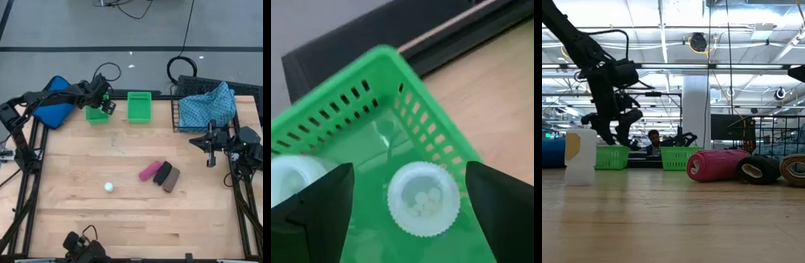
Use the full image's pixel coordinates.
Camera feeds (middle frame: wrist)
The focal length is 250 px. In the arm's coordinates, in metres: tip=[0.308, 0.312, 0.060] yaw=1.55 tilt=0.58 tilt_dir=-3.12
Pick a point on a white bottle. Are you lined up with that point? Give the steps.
White bottle: pixel (423, 199)
Spot straight below the gripper: (410, 170)
Error right in the picture ~ 0.004 m
Error up in the picture ~ -0.012 m
Picture right, in the arm's axes = (cos(yaw), sin(yaw)) = (cos(1.55), sin(1.55)) = (0.021, 1.000)
Picture up, in the arm's axes = (-sin(yaw), cos(yaw)) = (-1.000, 0.021)
Move = error right * picture right + error up * picture up = 0.004 * (0.021, 1.000) + (-0.012) * (-1.000, 0.021) = (0.012, 0.004) m
Target = tip + move = (0.308, 0.312) + (0.012, 0.004) = (0.320, 0.316) m
Distance to move = sqrt(0.012**2 + 0.004**2) = 0.013 m
Lined up (within 0.02 m)? 0.013 < 0.02, so yes
